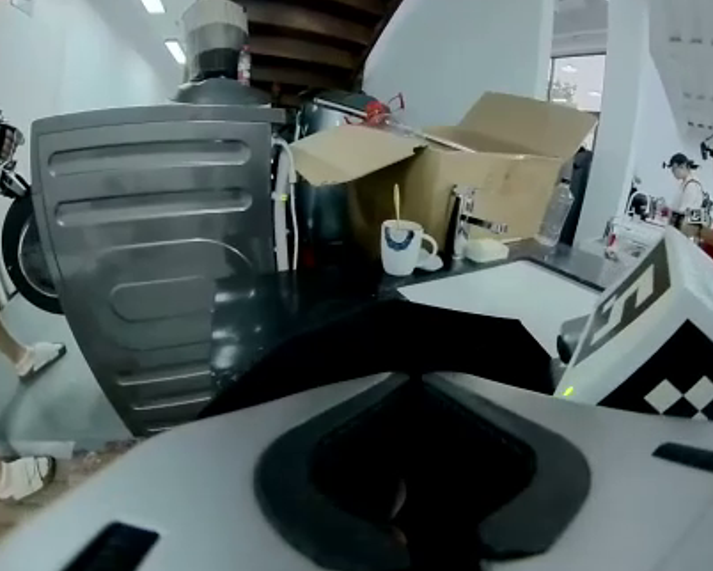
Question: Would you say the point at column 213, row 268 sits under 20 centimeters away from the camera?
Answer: Nope.

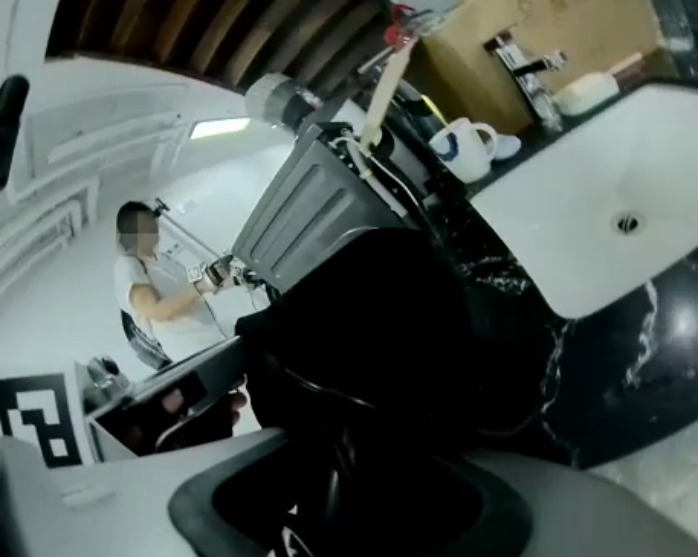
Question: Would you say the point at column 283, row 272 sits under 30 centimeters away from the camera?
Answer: Nope.

